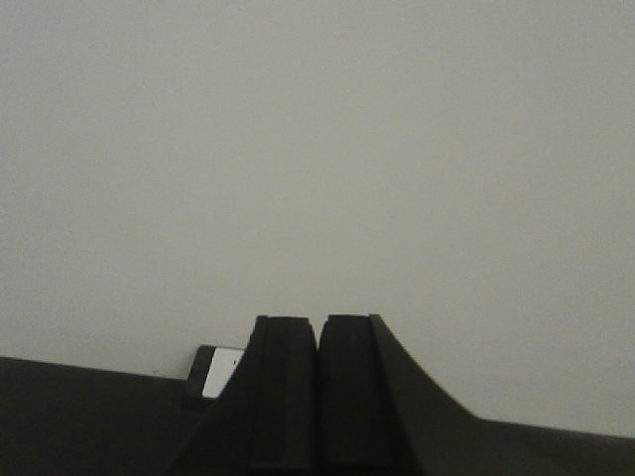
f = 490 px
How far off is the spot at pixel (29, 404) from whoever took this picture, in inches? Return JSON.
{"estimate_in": 28.2}
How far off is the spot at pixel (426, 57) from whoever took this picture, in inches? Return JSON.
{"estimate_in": 29.7}
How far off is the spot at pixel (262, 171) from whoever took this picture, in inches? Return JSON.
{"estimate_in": 31.0}
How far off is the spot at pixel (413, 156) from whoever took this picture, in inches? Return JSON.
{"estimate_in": 30.6}
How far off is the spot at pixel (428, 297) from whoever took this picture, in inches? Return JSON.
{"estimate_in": 31.5}
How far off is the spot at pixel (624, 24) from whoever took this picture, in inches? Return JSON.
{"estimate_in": 27.8}
